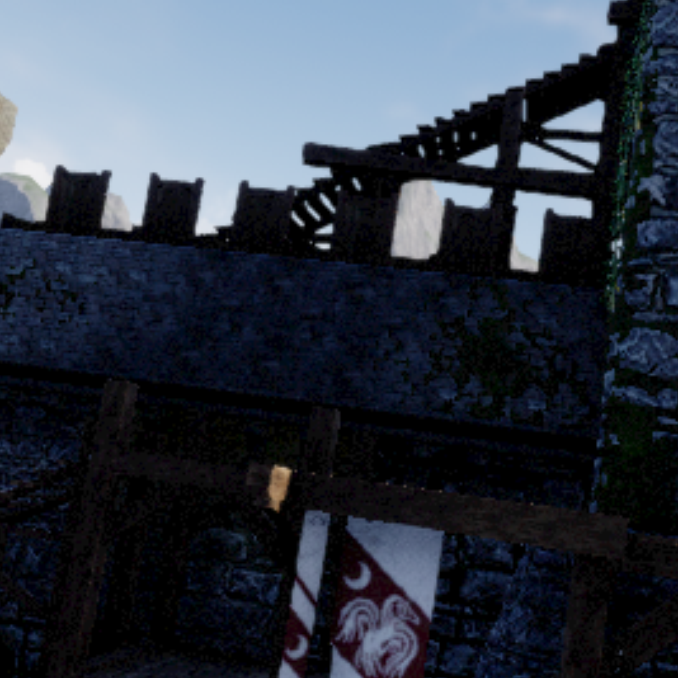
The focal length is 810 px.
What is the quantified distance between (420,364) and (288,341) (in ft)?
7.90

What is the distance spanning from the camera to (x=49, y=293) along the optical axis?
1583 cm

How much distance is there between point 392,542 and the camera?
29.4 ft

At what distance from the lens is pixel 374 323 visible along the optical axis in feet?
47.0

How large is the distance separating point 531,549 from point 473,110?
9.37 metres

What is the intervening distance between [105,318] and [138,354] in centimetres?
96

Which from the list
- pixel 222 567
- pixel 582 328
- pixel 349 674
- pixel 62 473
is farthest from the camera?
pixel 222 567

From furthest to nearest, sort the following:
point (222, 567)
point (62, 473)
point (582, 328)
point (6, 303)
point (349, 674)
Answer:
1. point (6, 303)
2. point (222, 567)
3. point (582, 328)
4. point (62, 473)
5. point (349, 674)

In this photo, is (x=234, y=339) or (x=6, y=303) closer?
(x=234, y=339)

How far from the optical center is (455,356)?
13.9 meters

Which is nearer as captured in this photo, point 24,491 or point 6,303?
point 24,491

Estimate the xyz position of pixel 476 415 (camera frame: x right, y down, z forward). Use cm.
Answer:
(237, 134, 1359)

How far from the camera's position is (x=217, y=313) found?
1501 cm

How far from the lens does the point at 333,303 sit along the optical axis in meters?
14.6

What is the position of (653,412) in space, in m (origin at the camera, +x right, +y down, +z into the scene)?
(4.39, 1.05, 10.91)

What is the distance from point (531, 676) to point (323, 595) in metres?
5.03

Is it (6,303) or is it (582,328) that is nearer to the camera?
(582,328)

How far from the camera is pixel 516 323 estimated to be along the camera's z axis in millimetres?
13797

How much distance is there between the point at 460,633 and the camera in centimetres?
1329

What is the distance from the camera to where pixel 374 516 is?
8.68m

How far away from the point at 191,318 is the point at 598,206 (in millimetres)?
7957

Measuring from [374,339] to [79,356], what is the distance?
18.0 feet

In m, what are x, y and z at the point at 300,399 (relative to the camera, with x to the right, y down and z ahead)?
(-0.61, 1.13, 14.25)
